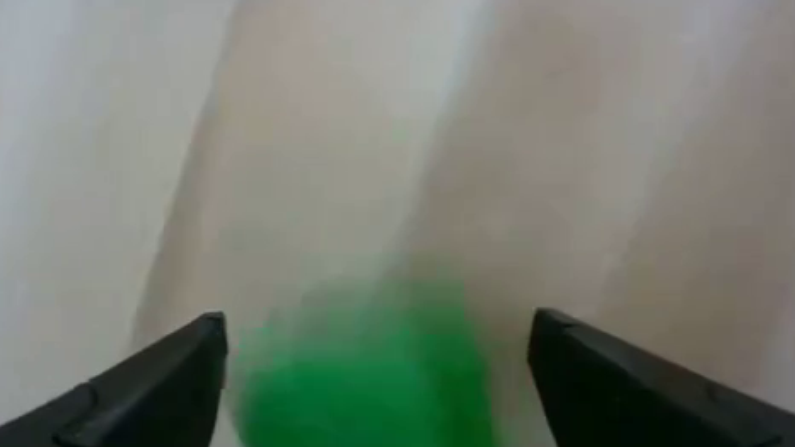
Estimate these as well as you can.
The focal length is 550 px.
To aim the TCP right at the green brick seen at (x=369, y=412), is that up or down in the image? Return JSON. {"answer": "down"}
